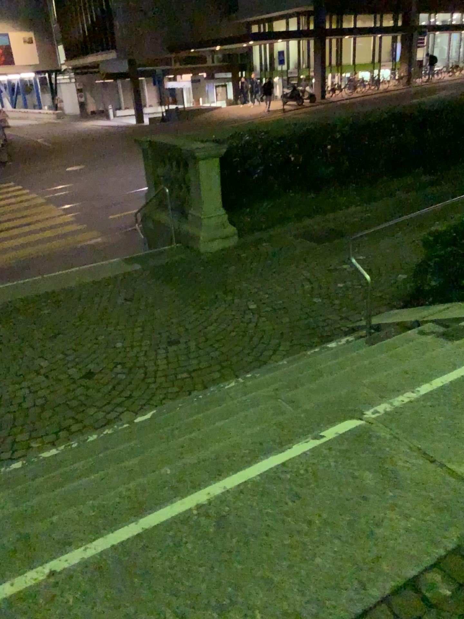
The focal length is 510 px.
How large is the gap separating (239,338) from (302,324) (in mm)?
619

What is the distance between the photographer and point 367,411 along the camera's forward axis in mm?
2389

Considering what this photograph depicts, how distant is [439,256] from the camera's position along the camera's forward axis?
4.78 meters

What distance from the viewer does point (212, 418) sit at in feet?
10.0

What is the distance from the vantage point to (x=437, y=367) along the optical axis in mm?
2816

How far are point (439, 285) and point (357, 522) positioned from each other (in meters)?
3.50

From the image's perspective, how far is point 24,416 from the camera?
395cm

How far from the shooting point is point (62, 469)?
9.28 ft

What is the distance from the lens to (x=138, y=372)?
4406mm

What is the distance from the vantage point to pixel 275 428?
254cm

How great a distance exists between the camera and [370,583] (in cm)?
152

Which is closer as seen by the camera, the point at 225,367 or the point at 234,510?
the point at 234,510

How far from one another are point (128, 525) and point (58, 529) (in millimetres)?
388

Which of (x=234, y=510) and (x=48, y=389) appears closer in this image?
(x=234, y=510)

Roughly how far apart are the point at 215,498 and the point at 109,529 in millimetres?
398

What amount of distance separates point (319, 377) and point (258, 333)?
1.65m

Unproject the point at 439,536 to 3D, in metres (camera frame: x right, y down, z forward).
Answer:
(0.67, 0.76, 1.66)

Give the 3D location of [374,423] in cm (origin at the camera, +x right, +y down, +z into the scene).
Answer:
(63, 52, 224)

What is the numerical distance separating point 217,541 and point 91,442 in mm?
1759

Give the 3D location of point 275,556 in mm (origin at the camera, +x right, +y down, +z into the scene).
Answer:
(141, 804, 1633)

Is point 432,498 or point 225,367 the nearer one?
point 432,498
